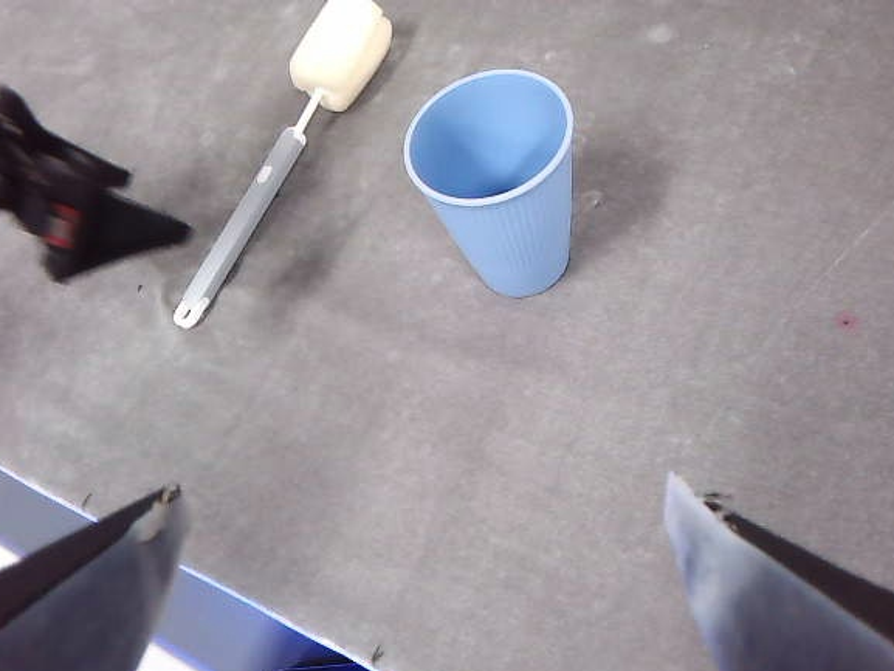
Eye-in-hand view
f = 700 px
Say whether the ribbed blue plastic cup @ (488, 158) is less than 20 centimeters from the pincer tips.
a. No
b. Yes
a
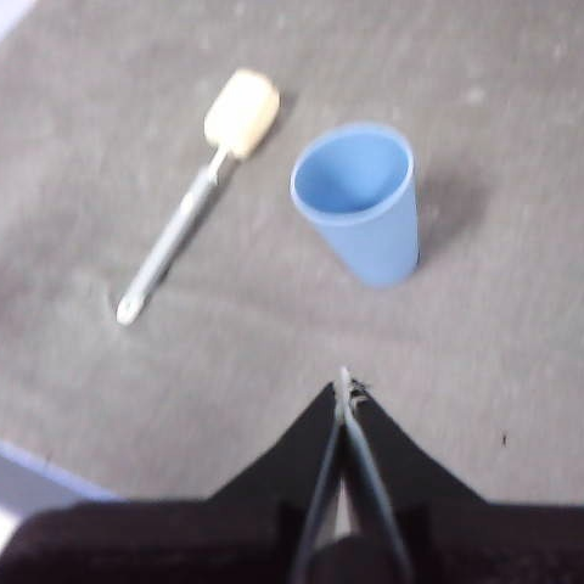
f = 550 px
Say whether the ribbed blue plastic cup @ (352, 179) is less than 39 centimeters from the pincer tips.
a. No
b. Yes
b
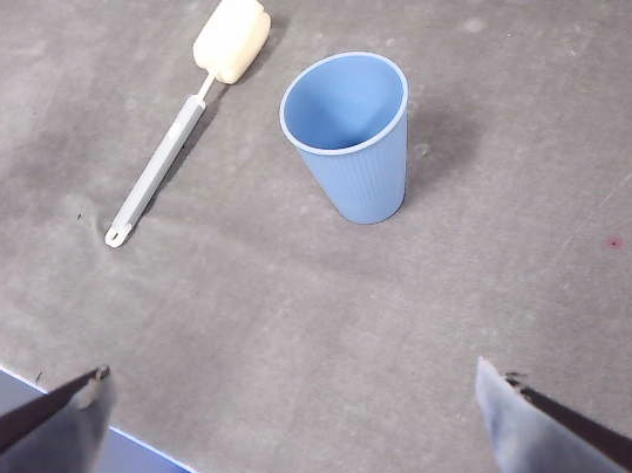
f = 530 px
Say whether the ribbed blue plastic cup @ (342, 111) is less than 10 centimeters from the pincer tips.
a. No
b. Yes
a
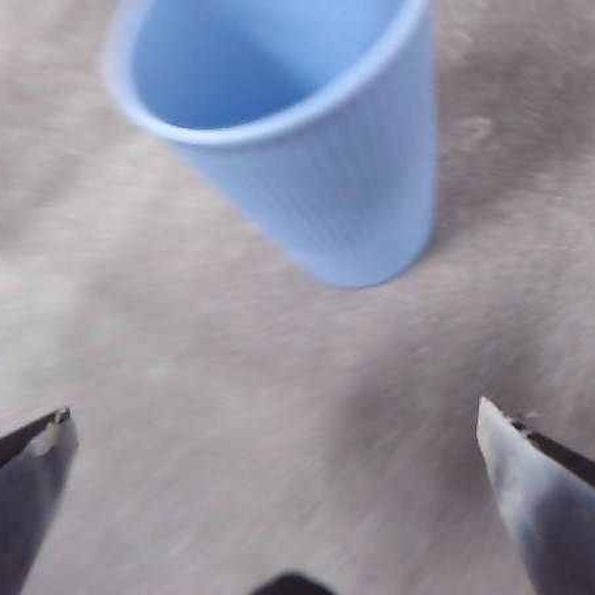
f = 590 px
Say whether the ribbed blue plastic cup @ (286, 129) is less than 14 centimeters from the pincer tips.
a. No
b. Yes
b
